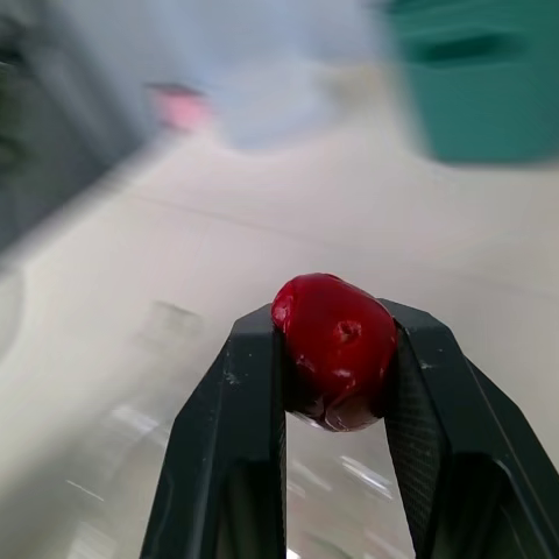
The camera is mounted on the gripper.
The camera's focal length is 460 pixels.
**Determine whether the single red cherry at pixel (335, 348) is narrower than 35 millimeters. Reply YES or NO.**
YES

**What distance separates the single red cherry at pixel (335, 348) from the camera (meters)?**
0.073 meters

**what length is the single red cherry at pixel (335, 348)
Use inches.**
1.1 inches

